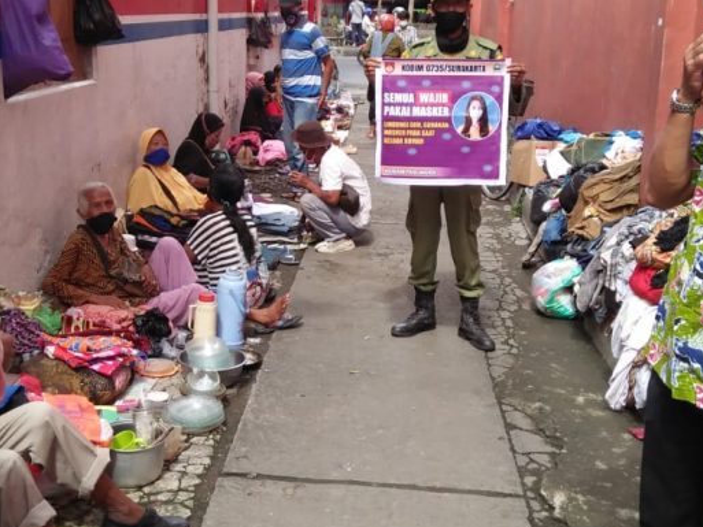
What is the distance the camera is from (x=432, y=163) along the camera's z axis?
520cm

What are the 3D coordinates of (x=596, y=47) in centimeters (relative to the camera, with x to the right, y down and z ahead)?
(236, -209, 884)

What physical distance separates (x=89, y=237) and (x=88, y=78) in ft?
5.38

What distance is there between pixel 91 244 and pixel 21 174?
0.55m

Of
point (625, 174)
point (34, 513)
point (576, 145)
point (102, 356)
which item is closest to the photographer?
point (34, 513)

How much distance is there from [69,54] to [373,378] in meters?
2.95

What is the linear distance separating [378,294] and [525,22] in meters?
8.25

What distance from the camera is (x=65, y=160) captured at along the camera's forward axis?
560 centimetres

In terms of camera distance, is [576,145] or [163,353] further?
[576,145]

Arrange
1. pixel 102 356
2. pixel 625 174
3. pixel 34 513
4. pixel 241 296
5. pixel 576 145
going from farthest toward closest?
pixel 576 145 > pixel 625 174 > pixel 241 296 > pixel 102 356 > pixel 34 513

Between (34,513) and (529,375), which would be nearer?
(34,513)

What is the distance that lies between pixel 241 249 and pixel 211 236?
20 centimetres

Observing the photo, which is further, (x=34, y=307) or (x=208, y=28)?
(x=208, y=28)

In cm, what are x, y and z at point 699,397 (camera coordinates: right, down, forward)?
(89, 34, 235)

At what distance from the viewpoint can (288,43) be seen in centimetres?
1006

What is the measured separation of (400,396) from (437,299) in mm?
1687

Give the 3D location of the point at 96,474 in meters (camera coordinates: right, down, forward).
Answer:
(-0.86, 0.71, 3.06)

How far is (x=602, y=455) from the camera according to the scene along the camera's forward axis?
4.12 m

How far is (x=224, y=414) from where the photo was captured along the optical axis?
4330 millimetres

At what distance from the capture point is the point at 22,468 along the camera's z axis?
2602 millimetres

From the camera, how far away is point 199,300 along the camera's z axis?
194 inches

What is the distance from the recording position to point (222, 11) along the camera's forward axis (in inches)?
397

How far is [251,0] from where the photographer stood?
40.1 feet
